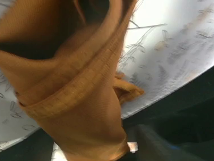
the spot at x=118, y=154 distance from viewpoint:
15cm
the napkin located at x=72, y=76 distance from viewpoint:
9cm
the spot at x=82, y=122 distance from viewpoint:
11cm
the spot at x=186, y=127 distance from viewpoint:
18cm
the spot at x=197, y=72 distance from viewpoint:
26cm
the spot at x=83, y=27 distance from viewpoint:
9cm
